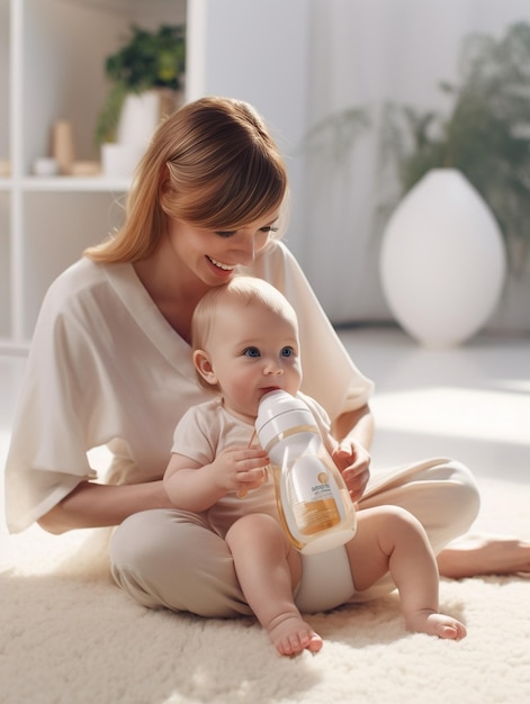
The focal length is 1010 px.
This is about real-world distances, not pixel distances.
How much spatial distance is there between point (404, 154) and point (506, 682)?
3010 mm

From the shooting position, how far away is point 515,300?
3.68m

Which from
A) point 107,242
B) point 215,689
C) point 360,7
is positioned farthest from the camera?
point 360,7

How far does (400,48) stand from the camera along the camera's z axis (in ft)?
12.2

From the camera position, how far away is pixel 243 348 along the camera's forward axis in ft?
3.46

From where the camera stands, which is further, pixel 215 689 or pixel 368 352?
pixel 368 352

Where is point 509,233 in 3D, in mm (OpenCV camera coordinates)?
(866, -421, 3596)

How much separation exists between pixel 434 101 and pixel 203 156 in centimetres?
275

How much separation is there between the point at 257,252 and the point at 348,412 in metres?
0.30

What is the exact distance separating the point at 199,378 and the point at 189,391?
7cm

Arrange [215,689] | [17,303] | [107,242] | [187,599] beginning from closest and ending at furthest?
1. [215,689]
2. [187,599]
3. [107,242]
4. [17,303]

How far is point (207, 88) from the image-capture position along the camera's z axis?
9.69 feet

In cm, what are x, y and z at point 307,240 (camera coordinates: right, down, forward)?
(16, -43, 389)

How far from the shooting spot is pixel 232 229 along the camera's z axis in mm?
1135

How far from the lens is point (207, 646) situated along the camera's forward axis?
3.19ft

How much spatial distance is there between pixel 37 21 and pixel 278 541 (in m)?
2.53

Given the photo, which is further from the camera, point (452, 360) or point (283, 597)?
point (452, 360)

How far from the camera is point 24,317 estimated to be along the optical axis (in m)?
3.15

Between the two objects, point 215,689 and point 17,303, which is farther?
point 17,303

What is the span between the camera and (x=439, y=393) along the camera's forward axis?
2.56 m

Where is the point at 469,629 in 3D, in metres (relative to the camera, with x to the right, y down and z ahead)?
(0.21, 0.28, 1.03)

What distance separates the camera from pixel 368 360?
3.12m

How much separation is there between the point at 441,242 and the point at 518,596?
2333 mm
